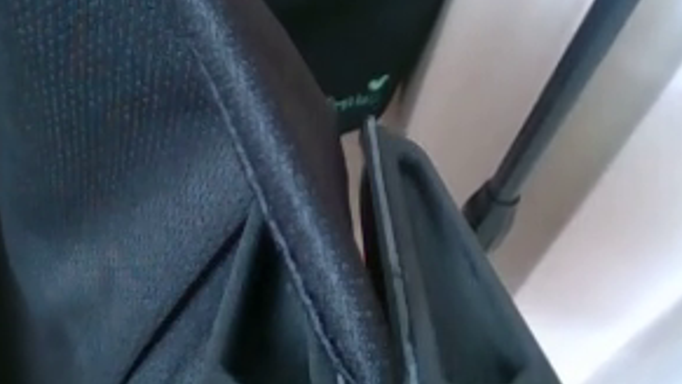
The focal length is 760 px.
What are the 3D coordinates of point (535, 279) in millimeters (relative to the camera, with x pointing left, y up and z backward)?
(-189, -86, -757)

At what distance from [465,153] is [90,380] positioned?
2.264 ft

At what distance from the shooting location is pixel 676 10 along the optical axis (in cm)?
55.2

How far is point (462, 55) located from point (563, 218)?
173 mm

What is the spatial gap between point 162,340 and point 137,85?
44mm

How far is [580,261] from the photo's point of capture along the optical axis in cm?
72.7

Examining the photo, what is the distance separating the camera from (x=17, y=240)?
0.149 metres

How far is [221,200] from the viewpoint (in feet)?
0.376

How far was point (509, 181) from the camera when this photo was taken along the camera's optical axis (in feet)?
1.535

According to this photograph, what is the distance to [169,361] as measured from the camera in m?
0.126

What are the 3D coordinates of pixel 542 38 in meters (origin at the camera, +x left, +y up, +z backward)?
(-0.179, 0.138, -0.688)

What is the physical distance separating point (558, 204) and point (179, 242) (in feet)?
2.041

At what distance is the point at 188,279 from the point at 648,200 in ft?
1.972

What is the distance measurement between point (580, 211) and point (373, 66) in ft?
0.752

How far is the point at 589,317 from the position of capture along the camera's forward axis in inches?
31.79

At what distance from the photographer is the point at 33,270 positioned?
0.497 ft

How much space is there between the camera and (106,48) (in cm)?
11.3

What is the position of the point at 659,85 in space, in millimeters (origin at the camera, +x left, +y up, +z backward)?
(-232, 78, -567)
